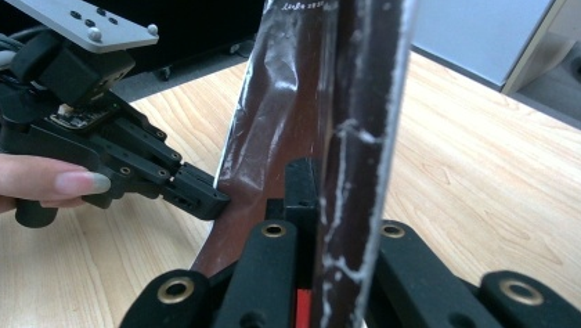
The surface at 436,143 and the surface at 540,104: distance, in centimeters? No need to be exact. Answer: 133
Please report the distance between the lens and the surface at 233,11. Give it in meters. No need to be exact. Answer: 1.46
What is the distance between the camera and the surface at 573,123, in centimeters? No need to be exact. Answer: 117
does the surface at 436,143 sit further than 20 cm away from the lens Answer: Yes.
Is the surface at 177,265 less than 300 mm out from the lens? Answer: Yes.
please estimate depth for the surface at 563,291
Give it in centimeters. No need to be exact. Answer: 22
